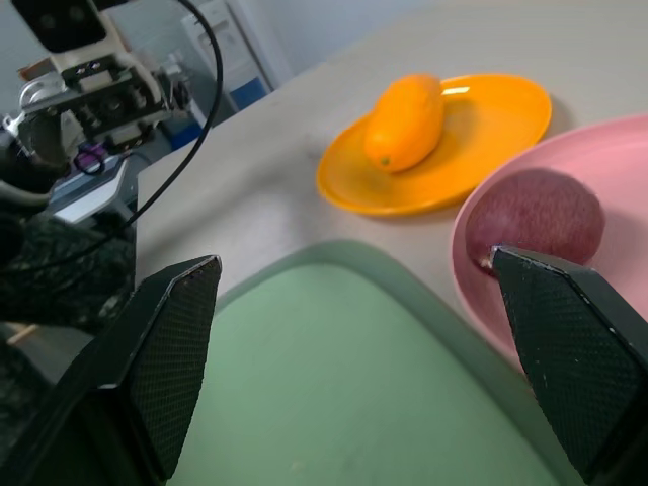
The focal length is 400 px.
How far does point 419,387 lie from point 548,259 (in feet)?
0.428

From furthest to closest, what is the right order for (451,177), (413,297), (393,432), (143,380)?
(451,177) > (413,297) > (393,432) > (143,380)

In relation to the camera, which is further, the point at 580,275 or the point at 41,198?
the point at 41,198

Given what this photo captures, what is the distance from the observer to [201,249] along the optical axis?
16.04 inches

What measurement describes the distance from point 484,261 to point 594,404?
0.148 meters

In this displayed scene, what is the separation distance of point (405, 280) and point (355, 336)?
0.156 feet

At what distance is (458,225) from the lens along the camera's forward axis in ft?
0.774

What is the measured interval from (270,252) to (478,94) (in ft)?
0.786

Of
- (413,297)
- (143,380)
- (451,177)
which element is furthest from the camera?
(451,177)

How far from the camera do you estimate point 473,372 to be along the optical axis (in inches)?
7.43

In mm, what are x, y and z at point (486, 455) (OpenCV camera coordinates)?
(68, 87, 161)

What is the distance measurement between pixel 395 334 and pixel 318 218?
0.156 meters

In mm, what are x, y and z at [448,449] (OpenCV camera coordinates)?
(55, 88, 169)

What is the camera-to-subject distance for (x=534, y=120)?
0.306m

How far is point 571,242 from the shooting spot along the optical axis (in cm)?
18.2

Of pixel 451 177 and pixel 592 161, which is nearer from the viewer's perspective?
pixel 592 161

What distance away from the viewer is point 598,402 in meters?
0.064

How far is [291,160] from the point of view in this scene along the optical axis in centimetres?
46.8

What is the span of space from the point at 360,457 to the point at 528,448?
0.234 feet

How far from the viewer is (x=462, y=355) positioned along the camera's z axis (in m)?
0.197

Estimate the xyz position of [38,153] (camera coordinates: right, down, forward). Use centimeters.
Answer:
(-16.1, -5.1, 22.7)

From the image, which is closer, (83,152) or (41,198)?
(83,152)

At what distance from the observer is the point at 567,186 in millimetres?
191
